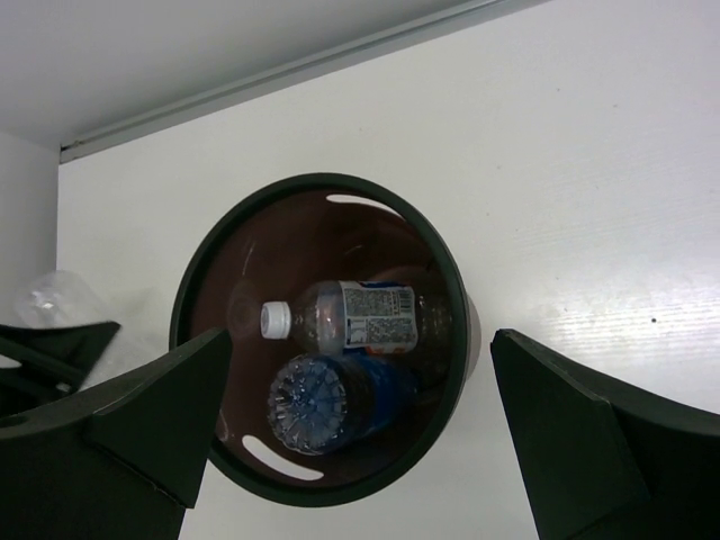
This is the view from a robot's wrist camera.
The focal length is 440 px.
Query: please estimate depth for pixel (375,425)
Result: 312mm.
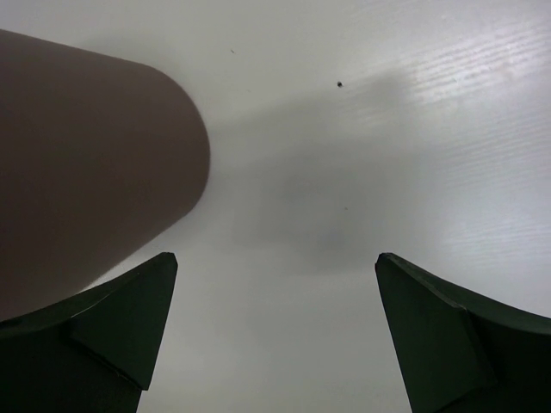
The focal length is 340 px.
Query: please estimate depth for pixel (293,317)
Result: 337mm.
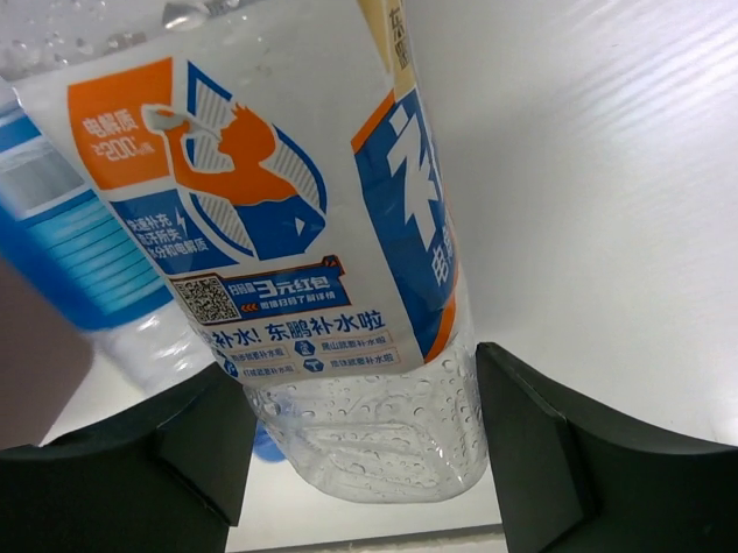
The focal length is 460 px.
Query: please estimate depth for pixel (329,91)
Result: 71mm.
